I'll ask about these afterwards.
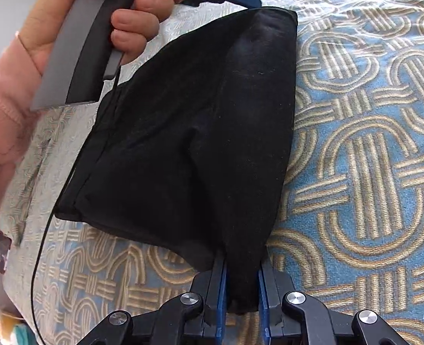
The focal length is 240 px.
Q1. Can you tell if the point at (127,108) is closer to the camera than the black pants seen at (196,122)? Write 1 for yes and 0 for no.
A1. 0

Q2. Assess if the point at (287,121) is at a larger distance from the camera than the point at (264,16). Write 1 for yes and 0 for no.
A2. 0

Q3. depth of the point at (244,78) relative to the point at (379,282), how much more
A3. 6.3 centimeters

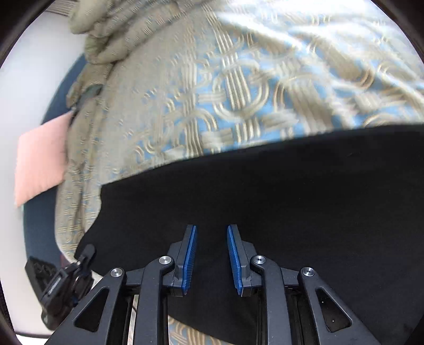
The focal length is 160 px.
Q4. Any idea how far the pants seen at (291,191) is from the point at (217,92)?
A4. 13.3 centimeters

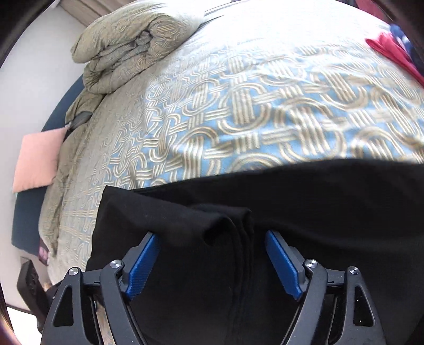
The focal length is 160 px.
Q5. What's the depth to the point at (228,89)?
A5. 20.1 centimeters

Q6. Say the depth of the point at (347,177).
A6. 8.4 centimeters

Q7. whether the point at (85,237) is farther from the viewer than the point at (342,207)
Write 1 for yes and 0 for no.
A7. 1

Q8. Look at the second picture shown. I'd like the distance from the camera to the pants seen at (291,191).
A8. 9.5 centimeters

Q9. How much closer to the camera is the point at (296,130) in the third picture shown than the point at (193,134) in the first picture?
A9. 3.6 centimeters

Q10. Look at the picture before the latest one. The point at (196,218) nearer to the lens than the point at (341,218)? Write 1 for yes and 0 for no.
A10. 0

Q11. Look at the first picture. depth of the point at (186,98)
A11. 19.9 centimeters

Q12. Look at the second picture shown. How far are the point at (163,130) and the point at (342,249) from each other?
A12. 22.2 centimeters

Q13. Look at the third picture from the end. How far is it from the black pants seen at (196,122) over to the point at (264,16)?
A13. 11.5 centimeters

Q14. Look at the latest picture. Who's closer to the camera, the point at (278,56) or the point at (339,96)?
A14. the point at (339,96)

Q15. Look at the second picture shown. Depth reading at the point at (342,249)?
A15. 7.0 centimeters

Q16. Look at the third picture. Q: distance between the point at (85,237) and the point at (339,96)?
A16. 49.7 centimeters

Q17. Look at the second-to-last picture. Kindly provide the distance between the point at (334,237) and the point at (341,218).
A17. 1.2 centimeters

